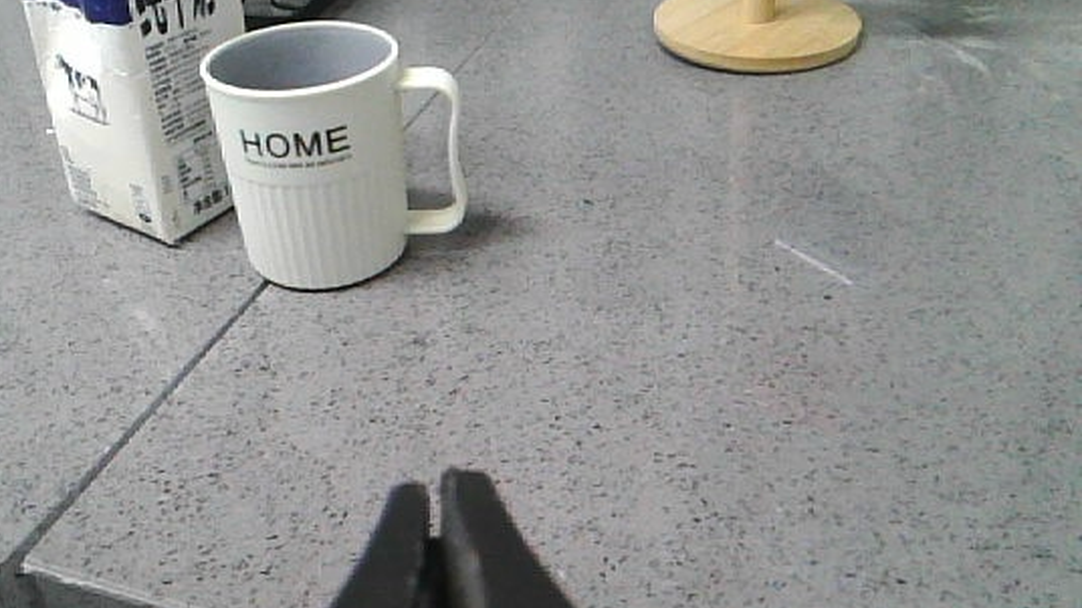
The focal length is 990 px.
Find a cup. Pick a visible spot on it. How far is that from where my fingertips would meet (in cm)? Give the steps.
Where the fingertips would meet: pixel (450, 554), depth ≈ 11.7 cm
Cup: pixel (303, 95), depth ≈ 37.2 cm
Forward = object depth - fingertip depth = 37.2 - 11.7 = 25.5 cm
Right of the fingertips ≈ -5.4 cm
Down from the fingertips ≈ -10.3 cm
Distance = √(forward² + right² + down²) = √(25.5² + (-5.4)² + (-10.3)²) = 28.0 cm
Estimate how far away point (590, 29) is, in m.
0.679
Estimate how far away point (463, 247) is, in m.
0.456
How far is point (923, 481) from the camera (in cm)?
31.5
